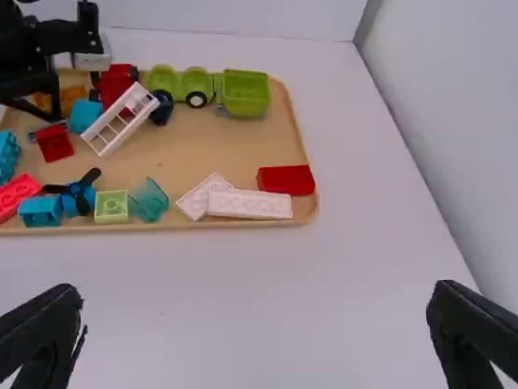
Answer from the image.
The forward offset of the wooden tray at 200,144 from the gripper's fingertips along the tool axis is 38.0 centimetres.
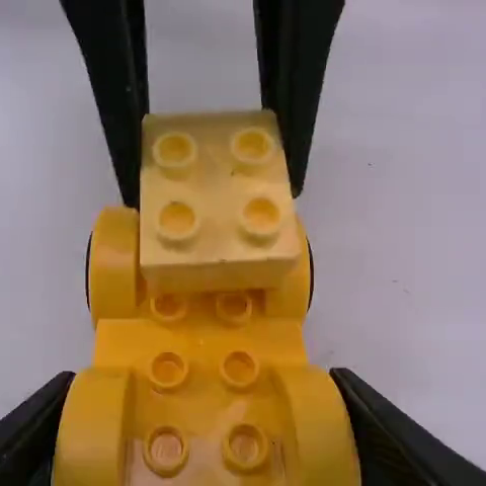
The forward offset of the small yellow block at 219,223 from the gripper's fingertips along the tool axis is 0.7 centimetres.
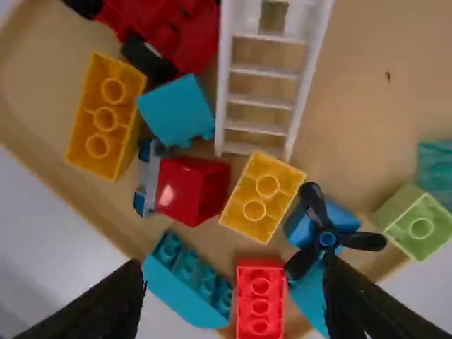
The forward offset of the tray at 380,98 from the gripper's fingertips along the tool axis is 9.2 centimetres.
